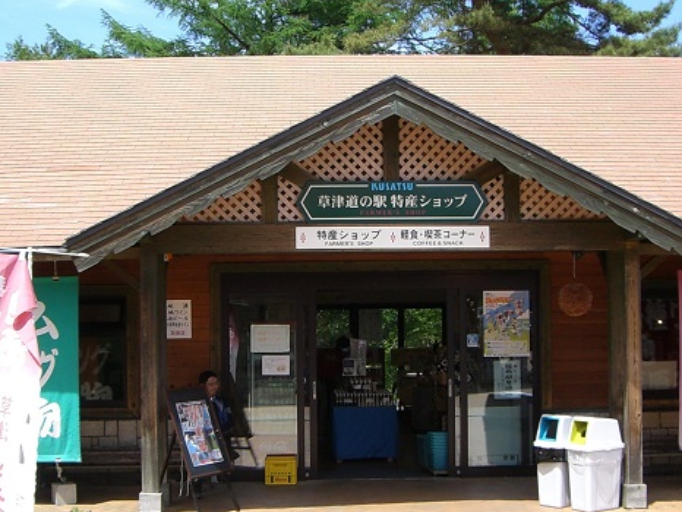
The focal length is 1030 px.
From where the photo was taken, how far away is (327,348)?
14.1 metres

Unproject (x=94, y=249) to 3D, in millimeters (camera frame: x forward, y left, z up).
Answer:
(9332, 2205, 57)

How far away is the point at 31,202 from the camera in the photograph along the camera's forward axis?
38.0 ft

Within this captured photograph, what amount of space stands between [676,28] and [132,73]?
18771mm

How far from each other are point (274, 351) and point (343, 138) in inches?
127

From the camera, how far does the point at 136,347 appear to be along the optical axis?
1188 centimetres

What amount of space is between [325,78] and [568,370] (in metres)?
6.33

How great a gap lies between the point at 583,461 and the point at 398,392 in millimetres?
5710

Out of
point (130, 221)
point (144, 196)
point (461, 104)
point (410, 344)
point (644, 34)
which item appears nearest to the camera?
point (130, 221)

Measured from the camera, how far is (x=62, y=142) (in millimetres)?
13260

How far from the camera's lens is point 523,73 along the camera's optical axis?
16.4m

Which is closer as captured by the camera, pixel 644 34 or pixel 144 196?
pixel 144 196

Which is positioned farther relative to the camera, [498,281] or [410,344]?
[410,344]

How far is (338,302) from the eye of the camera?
14.5 m

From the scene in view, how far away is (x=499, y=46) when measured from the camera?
29362 millimetres

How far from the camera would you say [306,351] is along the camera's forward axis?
1174cm

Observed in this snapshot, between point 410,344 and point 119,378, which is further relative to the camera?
point 410,344

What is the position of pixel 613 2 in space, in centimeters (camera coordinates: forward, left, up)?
(2923, -779, 725)

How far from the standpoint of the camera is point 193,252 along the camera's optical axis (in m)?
9.96

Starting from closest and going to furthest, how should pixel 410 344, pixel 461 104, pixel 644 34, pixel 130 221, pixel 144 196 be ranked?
1. pixel 130 221
2. pixel 144 196
3. pixel 461 104
4. pixel 410 344
5. pixel 644 34

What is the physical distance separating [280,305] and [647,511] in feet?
15.0

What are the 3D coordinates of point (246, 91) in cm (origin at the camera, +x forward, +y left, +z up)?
(1527, 138, 242)

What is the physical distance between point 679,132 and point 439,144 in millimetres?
5045
